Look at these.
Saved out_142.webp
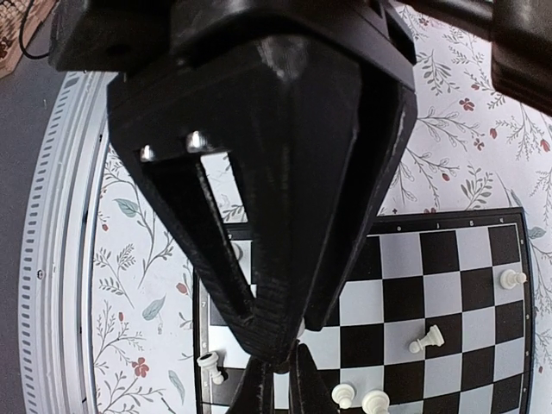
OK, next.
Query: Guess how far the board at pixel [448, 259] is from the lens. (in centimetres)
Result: about 19.2cm
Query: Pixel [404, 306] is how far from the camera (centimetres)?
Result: about 18.7cm
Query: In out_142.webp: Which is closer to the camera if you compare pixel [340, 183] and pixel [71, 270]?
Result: pixel [340, 183]
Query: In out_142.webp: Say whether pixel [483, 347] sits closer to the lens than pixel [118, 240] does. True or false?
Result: true
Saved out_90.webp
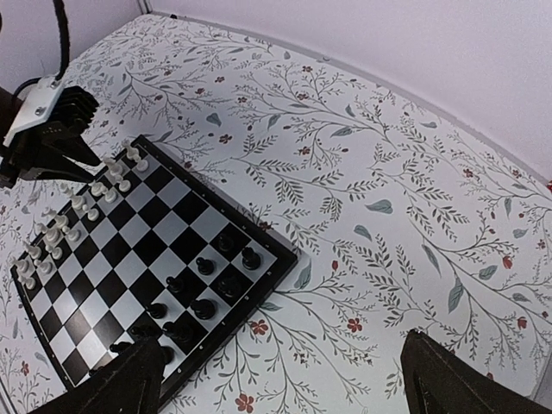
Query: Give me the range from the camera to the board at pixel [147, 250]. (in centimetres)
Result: about 29.0cm
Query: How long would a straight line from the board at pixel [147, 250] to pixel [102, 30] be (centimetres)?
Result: about 77.0cm
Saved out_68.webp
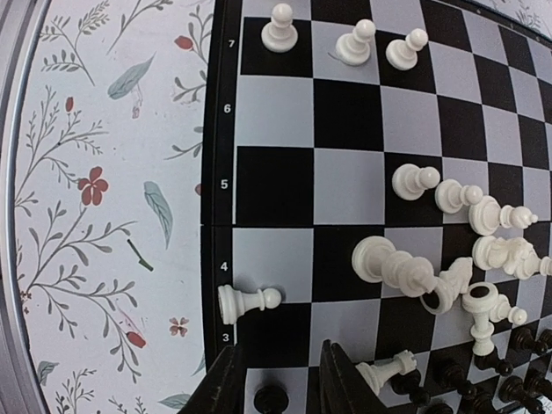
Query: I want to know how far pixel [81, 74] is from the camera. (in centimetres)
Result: about 12.8cm
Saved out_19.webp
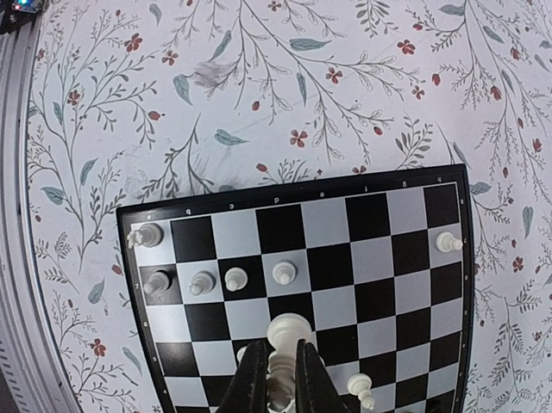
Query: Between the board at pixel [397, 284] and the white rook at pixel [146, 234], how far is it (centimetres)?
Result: about 18.5cm
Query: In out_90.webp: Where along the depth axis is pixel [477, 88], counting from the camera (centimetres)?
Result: about 33.9cm
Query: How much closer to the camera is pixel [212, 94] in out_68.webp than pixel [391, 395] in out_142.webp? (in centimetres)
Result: 5.1cm
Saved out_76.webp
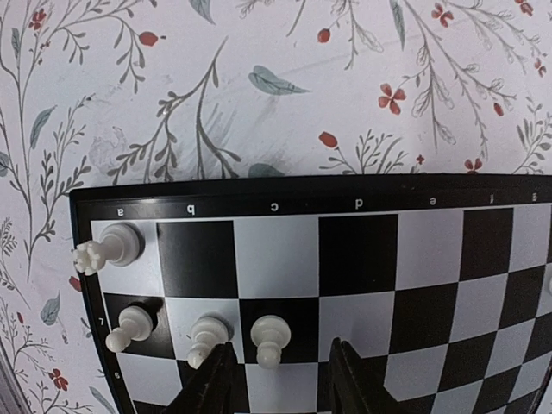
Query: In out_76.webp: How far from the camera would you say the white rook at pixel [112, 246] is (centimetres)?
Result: about 9.7cm
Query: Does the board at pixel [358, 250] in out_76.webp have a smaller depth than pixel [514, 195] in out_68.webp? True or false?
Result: true
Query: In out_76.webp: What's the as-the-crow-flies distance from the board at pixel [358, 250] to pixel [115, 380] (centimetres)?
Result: about 13.6cm
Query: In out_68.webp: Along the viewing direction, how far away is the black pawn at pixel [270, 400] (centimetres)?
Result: about 11.4cm
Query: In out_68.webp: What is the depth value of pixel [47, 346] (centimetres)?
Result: about 12.6cm
